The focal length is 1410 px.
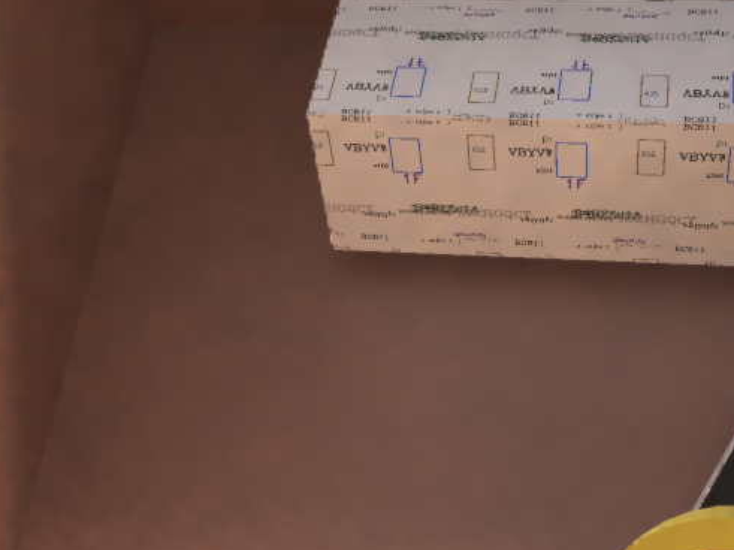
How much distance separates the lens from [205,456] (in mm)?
524

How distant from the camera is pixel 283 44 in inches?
24.43

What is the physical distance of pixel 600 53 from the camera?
0.500m

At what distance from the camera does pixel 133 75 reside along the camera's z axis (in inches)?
24.11

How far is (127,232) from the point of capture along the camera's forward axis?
582 mm

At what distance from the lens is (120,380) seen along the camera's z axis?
54.6 centimetres

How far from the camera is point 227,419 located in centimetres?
53.1

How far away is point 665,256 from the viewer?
518mm

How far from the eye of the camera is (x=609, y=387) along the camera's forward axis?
51.4cm
